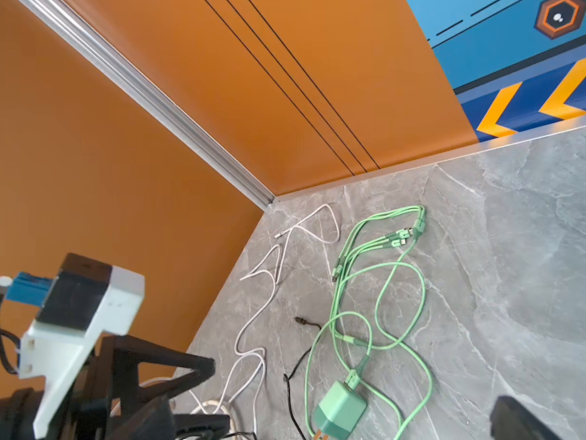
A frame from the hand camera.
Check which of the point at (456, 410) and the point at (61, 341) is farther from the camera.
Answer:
point at (456, 410)
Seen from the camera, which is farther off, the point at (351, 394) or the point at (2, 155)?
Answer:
point at (2, 155)
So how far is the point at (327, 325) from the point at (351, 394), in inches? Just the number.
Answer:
5.3
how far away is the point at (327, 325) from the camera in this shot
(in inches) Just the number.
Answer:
18.2
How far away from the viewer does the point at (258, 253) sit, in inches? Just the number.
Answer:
30.5
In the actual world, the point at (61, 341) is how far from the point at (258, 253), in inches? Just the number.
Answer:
22.8
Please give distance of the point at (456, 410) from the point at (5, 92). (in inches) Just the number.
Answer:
34.4
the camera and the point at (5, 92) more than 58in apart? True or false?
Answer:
false
